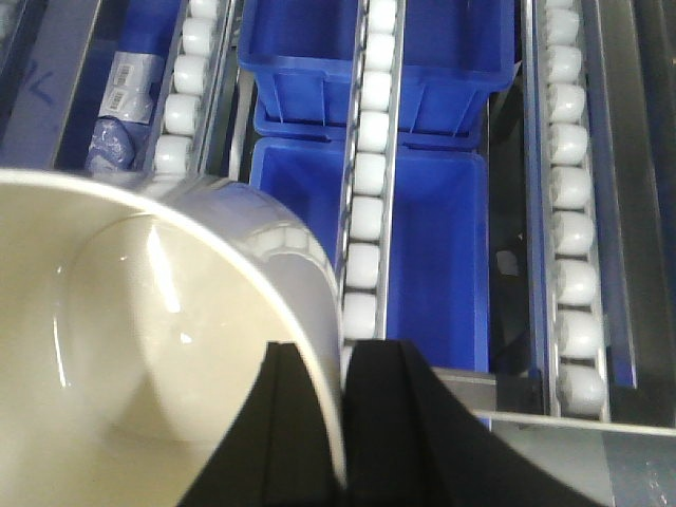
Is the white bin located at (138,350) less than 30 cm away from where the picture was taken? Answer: Yes
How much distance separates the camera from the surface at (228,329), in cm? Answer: 16.1
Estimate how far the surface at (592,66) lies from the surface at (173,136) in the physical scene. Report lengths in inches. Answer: 13.3
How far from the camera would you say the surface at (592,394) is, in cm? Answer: 33.9
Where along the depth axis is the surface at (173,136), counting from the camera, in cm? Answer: 39.1
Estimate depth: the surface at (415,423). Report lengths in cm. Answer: 8.2
